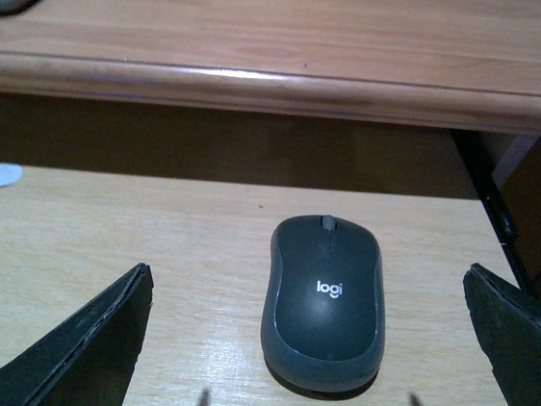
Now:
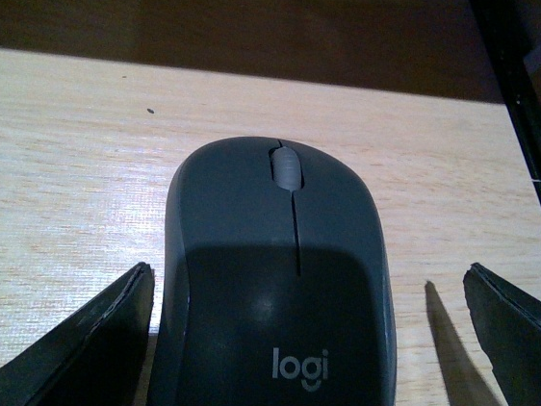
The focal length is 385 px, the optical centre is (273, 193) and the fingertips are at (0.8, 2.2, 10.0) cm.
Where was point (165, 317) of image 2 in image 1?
[270, 286]
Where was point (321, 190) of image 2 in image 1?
[346, 233]
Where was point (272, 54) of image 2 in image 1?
[327, 178]
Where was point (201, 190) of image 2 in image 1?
[287, 231]
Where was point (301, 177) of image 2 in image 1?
[335, 225]
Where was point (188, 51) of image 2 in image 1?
[280, 178]
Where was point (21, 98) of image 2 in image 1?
[200, 201]
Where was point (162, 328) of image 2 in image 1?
[269, 290]
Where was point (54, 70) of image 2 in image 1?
[214, 188]
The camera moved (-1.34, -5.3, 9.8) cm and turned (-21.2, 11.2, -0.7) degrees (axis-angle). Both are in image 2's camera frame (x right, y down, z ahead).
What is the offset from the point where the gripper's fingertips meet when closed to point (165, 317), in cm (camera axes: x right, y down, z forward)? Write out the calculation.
Same point in image 1: (270, 286)
Lens distortion: small
Without the rotation = (270, 286) rotated by (21.2, -11.2, 0.7) degrees = (193, 141)
Disparity in y = 141 - 317 = -176 px
Pixels from centre = 141 - 193 = -52 px
Depth = (focal length * move down - pixels from centre * move ahead) / disparity = (385 * (-5.3) - (-52) * 9.8) / (-176) = (-2040.5 - (-509.6)) / (-176) = -1530.9 / (-176) = 8.7 cm
Right of the camera = (x - centre x) * depth / focal length = (165 - 273) * 8.7 / 385 = -2.4 cm
Down from the camera = (y - centre y) * depth / focal length = (317 - 193) * 8.7 / 385 = 2.8 cm
Offset = (right, down, depth) - fingertips = (-2.4, 2.8, 8.7) - (0.8, 2.2, 10.0) = (-3.2, 0.6, -1.3) cm
Is that point where the fingertips would close? maybe
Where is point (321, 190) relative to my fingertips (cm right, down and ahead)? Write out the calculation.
Same point in image 1: (346, 233)
Lens distortion: small
Without the rotation = (346, 233) rotated by (21.2, -11.2, 0.7) degrees = (270, 88)
Disparity in y = 88 - 190 = -102 px
Pixels from centre = 88 - 193 = -105 px
Depth = (focal length * move down - pixels from centre * move ahead) / disparity = (385 * (-5.3) - (-105) * 9.8) / (-102) = (-2040.5 - (-1029)) / (-102) = -1011.5 / (-102) = 9.9 cm
Right of the camera = (x - centre x) * depth / focal length = (321 - 273) * 9.9 / 385 = 1.2 cm
Down from the camera = (y - centre y) * depth / focal length = (190 - 193) * 9.9 / 385 = -0.1 cm
Offset = (right, down, depth) - fingertips = (1.2, -0.1, 9.9) - (0.8, 2.2, 10.0) = (0.4, -2.3, -0.1) cm
Is that point where the fingertips would close? no
